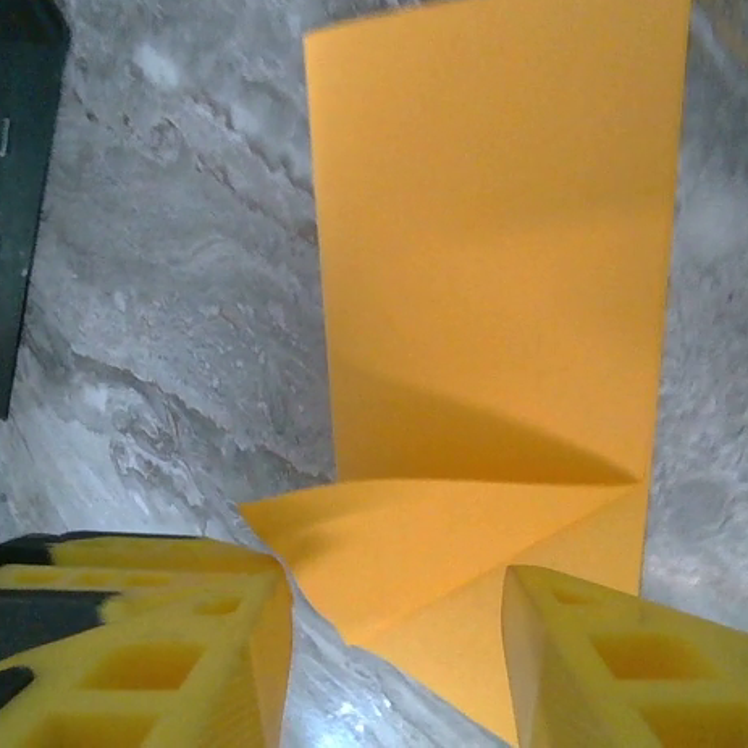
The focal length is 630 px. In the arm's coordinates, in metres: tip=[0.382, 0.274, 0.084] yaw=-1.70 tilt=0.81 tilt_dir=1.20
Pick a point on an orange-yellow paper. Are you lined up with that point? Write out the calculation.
Orange-yellow paper: at (495, 133)
Going straight down, the gripper lands at: (608, 464)
Offset right in the image ≈ -0.030 m
Offset up in the image ≈ 0.070 m
Image right, in the arm's axes = (cos(yaw), sin(yaw)) = (cos(-1.70), sin(-1.70)) = (-0.129, -0.992)
Image up, in the arm's axes = (-sin(yaw), cos(yaw)) = (0.992, -0.129)
Move = offset right * image right + offset up * image up = -0.030 * (-0.129, -0.992) + 0.070 * (0.992, -0.129) = (0.073, 0.021) m
New position = tip + move = (0.382, 0.274) + (0.073, 0.021) = (0.455, 0.295) m
Length of the move = sqrt(0.073^2 + 0.021^2) = 0.076 m
Lined up (within 0.02 m)? 0.076 >= 0.02, so no
